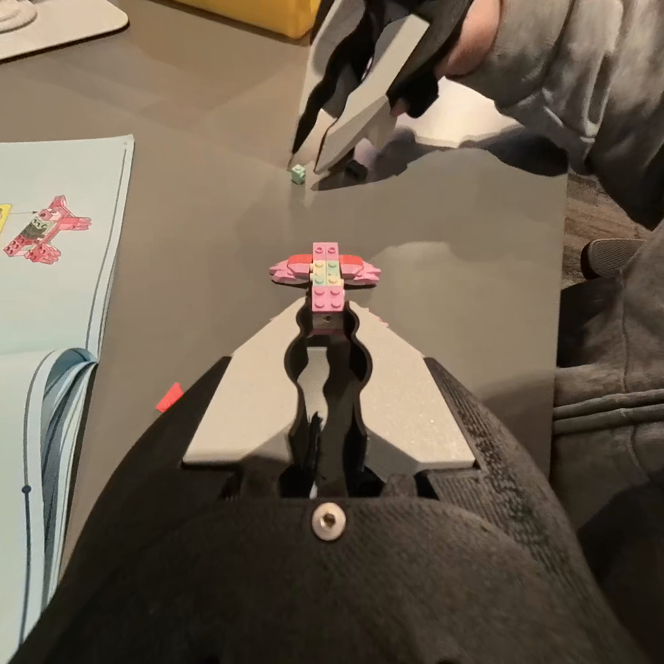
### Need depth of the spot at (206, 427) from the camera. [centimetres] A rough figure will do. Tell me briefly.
Estimated at 7cm.

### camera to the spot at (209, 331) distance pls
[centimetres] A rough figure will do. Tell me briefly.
About 17cm from the camera.

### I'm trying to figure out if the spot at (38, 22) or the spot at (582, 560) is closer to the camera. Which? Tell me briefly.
That would be the spot at (582, 560).

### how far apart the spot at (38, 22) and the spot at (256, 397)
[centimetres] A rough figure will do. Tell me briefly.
Looks like 49cm.

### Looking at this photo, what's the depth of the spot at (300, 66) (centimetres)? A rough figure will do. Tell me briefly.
I'd say 30cm.

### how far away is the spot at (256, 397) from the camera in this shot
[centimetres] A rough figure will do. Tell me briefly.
Roughly 8cm.

